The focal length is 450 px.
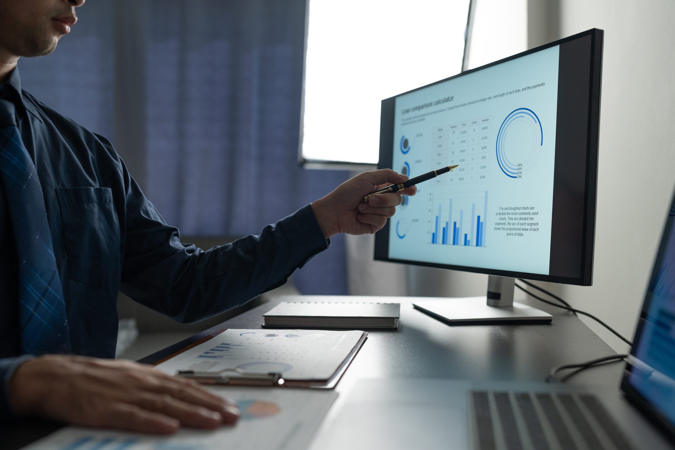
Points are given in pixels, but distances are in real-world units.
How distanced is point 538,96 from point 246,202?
137 cm

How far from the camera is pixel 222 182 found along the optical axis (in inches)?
74.2

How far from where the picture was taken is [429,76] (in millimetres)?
1822

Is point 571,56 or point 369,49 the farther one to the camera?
point 369,49

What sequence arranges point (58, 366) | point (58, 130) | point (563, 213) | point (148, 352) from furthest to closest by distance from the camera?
point (148, 352) → point (58, 130) → point (563, 213) → point (58, 366)

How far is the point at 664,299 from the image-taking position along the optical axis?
41cm

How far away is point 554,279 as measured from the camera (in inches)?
26.6

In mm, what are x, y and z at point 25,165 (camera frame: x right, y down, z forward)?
(-430, -82, 613)

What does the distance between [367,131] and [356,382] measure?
1522mm

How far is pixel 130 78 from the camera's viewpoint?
6.05ft

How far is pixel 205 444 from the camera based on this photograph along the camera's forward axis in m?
0.31

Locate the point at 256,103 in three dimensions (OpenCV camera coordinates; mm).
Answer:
(-337, -507, 1862)

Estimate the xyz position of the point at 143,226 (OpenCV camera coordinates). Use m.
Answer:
(-0.36, 0.00, 0.83)

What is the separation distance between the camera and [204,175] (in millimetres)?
1880

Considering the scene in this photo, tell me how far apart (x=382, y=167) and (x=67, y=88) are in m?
1.53

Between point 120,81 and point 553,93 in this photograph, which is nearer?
point 553,93

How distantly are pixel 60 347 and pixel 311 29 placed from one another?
63.3 inches

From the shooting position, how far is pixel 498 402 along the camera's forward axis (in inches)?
15.6

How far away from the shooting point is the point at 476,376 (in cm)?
48

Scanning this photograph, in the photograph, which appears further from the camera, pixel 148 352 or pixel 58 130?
pixel 148 352

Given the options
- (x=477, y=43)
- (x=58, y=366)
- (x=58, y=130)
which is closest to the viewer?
(x=58, y=366)

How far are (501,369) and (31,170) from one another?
67 centimetres

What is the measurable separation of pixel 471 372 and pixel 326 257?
1451mm
